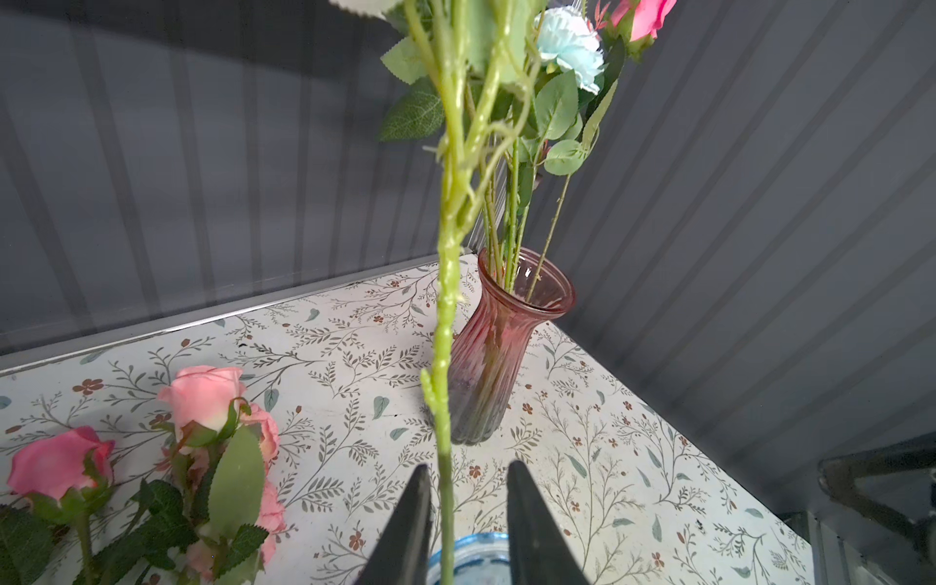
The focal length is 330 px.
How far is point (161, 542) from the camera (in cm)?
21.3
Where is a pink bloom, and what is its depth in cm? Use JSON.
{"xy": [278, 510], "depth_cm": 26.6}
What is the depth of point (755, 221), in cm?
47.2
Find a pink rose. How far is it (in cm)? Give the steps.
Location: (203, 391)
Edges: (158, 398), (234, 398)
Size in pixels = 234 - 158 = 76 px
True size ≈ 6.1 cm
Distance = focal length · true size / size in pixels = 330 · 6.1 / 76 = 26.5 cm
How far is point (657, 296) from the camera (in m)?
0.582
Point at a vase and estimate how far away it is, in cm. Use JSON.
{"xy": [489, 348], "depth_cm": 32.7}
